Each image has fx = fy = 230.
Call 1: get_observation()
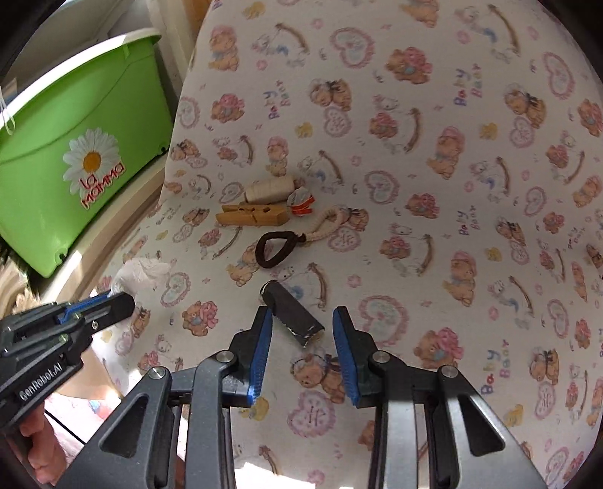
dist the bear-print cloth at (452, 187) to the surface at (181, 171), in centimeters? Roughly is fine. approximately 30 cm
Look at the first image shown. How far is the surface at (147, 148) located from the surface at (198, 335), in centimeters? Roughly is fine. approximately 38 cm
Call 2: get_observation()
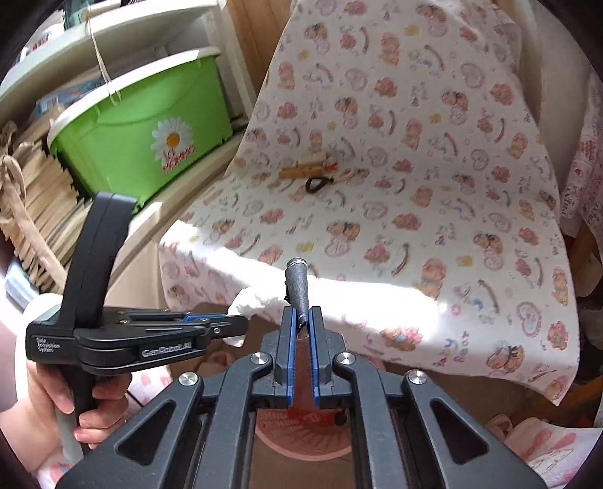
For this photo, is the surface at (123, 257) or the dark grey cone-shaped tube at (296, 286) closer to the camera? the dark grey cone-shaped tube at (296, 286)
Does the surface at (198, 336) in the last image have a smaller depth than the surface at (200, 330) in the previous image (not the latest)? yes
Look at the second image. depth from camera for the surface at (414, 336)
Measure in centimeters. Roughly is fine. approximately 16 cm
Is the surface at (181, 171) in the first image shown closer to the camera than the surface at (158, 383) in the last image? yes
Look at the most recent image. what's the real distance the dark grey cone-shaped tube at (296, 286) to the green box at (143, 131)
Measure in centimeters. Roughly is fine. approximately 45 cm
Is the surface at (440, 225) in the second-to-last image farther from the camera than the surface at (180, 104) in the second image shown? no
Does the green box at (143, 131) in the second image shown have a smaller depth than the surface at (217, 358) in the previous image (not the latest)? no
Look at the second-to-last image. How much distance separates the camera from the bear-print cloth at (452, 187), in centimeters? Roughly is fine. approximately 17 cm
